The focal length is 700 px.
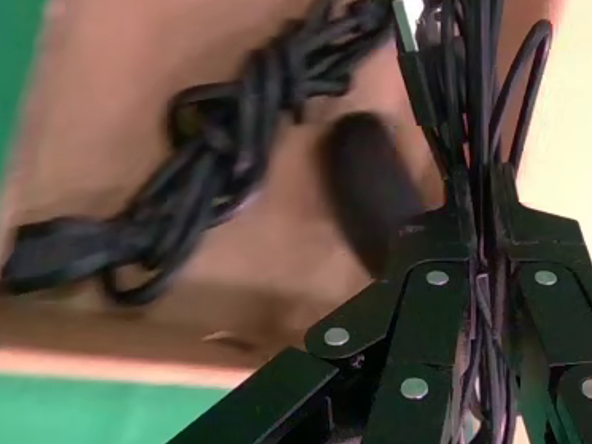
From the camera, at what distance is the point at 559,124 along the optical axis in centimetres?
35.5

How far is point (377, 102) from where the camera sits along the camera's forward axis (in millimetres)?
313

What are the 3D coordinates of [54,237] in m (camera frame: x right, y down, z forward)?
(-0.080, 0.005, 0.257)

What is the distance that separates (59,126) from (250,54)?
0.074 meters

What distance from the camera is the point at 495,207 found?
0.135 m

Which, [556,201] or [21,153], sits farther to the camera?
[556,201]

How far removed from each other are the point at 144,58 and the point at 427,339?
0.654 ft

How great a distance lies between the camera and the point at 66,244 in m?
0.259

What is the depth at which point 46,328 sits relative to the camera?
0.257m

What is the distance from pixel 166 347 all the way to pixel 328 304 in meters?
0.079

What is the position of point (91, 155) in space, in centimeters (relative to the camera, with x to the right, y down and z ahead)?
(-7.1, -2.4, 26.7)

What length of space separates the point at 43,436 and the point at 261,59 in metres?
0.161

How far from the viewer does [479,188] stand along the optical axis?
0.470ft

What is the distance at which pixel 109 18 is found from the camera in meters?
0.261

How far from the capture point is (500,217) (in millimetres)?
132

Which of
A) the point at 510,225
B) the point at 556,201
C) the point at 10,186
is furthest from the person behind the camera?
the point at 556,201

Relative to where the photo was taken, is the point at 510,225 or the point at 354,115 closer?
the point at 510,225

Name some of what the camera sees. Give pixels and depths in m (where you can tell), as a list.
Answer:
- flat connector [409,18]: 0.144 m
- thin mouse cable [468,34]
